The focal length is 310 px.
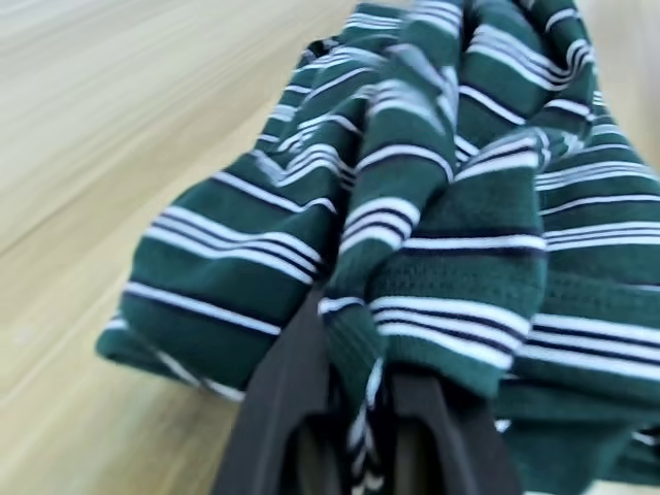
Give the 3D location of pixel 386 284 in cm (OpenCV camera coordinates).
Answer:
(1.2, 0.4, 7.1)

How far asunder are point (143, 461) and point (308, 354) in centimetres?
8.4

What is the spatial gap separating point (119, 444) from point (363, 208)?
11.1 centimetres

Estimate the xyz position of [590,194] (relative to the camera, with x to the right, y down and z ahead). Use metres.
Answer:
(0.090, -0.025, 0.110)

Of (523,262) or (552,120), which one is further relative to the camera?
(552,120)

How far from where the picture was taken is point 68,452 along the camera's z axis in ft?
0.330

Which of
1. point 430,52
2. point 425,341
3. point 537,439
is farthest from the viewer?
point 430,52

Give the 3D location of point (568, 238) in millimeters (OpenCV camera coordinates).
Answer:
(78, -9, 104)

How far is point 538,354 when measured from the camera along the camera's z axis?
0.273 ft

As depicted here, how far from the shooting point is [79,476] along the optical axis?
0.098 metres

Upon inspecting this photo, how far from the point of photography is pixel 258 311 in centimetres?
8.5

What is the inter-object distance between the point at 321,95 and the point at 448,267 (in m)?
0.110

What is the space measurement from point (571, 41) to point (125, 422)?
228mm

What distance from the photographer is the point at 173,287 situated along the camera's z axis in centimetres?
8.9

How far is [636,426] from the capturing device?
77 mm

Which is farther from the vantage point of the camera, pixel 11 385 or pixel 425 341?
pixel 11 385

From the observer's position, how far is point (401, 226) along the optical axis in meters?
0.076

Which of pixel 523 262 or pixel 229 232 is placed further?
pixel 229 232

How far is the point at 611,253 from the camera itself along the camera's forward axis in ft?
0.317

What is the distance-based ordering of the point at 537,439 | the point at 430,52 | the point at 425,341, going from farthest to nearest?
the point at 430,52, the point at 537,439, the point at 425,341

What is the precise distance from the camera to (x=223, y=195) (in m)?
0.107

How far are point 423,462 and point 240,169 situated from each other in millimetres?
106

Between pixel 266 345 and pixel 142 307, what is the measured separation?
0.038m
